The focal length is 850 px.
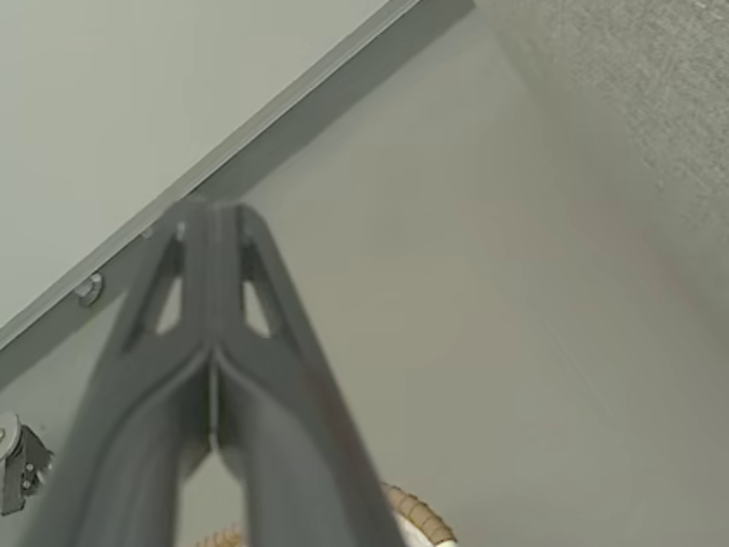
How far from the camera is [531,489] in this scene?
563 mm

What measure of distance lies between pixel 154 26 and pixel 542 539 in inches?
18.12

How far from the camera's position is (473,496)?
581mm

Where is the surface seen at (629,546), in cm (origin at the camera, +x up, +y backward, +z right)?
(-14.6, -52.2, 14.0)

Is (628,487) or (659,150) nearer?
(659,150)

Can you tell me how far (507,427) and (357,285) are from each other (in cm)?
17.5

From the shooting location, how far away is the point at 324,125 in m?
0.82

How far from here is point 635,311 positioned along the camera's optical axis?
1.892 ft

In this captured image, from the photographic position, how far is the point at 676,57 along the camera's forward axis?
25.4cm

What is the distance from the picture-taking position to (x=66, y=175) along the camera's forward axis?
732mm

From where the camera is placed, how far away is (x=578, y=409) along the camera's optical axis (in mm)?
568

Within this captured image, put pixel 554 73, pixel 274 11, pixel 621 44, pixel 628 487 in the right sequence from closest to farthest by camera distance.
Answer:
pixel 621 44 → pixel 554 73 → pixel 628 487 → pixel 274 11

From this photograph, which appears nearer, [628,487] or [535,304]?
[628,487]

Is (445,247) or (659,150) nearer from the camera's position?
(659,150)

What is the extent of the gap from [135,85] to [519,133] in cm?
31.7

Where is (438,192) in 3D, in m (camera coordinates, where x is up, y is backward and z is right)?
(0.066, -0.704, 0.058)

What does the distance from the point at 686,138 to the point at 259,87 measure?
0.53 meters

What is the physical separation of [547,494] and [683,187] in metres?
0.32

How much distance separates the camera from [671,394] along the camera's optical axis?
0.54 meters

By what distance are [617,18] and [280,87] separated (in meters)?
0.51

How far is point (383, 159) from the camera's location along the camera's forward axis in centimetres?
75.2

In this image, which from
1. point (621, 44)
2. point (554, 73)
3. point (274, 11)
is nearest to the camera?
point (621, 44)

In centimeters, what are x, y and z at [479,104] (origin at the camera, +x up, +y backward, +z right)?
(14.1, -72.0, 9.4)
